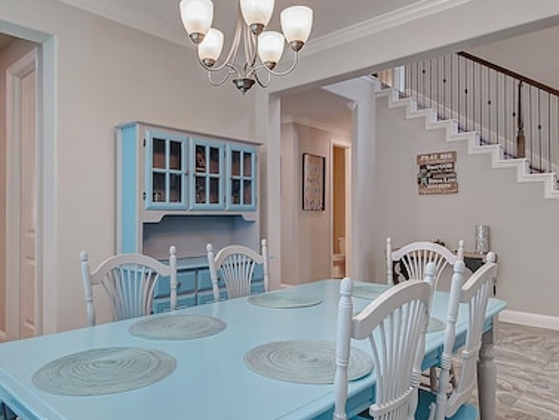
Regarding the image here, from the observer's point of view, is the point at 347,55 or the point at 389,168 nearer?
the point at 347,55

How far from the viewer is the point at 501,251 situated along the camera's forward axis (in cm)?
517

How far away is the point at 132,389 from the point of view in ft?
3.67

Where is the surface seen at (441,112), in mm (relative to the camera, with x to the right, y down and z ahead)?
(2209, -1368, 6234)

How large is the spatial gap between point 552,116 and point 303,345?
5495 mm

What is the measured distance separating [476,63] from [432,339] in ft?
17.7

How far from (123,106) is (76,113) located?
1.27ft

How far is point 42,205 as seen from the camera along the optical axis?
9.52 ft

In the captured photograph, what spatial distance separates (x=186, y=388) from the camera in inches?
45.1

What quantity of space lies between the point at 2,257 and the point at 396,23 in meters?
3.84

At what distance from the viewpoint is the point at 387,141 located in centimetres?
603

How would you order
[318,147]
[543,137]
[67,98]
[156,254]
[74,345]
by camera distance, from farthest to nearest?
[318,147] → [543,137] → [156,254] → [67,98] → [74,345]

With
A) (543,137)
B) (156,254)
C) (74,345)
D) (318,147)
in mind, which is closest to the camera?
(74,345)

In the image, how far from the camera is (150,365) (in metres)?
1.28

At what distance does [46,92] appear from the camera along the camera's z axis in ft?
9.19

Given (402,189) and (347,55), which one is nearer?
(347,55)

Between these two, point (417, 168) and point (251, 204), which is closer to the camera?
point (251, 204)

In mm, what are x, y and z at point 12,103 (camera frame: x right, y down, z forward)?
(-2299, -918, 3538)

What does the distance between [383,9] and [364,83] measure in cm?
264

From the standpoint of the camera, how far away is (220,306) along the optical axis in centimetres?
211

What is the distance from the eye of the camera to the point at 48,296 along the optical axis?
2783 mm

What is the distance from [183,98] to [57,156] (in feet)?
4.02

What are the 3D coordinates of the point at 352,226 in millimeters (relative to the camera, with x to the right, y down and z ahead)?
(946, 207, 5988)
